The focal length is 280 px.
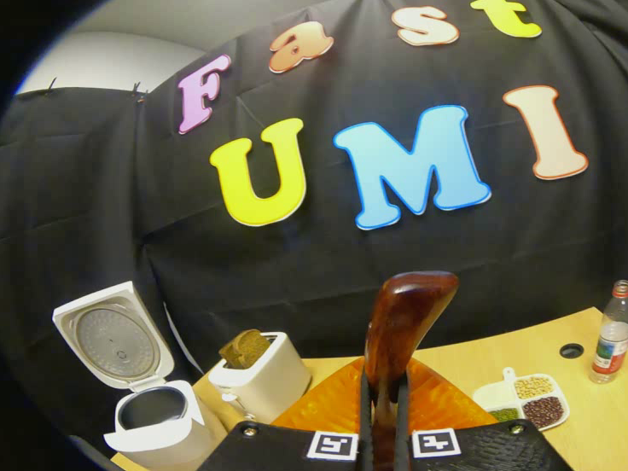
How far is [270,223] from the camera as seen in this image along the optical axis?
0.791 meters

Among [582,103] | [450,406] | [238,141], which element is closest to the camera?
[450,406]

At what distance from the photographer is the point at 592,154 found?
1.280 ft

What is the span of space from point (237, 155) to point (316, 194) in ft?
0.990

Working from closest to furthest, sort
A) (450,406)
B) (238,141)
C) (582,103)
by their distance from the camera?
1. (450,406)
2. (582,103)
3. (238,141)

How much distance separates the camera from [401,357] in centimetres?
9.0

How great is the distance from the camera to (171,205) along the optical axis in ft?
3.098

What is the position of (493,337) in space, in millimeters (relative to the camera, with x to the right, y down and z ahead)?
(392, 268, 484)

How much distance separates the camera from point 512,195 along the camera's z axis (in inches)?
20.54

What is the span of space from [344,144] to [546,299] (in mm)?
710

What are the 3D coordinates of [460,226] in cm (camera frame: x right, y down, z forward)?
(34.5, -2.6, 58.8)

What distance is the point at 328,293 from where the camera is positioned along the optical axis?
0.750 metres

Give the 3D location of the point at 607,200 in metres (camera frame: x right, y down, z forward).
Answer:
(0.720, -0.113, 0.386)

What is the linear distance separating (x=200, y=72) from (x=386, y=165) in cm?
90.0

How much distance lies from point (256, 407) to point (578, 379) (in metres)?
0.587

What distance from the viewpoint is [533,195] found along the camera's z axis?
0.495 m

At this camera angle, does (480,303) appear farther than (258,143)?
No

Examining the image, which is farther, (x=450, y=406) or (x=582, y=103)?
(x=582, y=103)

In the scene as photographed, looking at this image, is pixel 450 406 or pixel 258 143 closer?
pixel 450 406

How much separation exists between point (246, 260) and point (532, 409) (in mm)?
831

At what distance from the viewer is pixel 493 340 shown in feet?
1.553

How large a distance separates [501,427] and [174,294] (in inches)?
45.74

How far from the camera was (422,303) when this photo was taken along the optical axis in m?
0.078
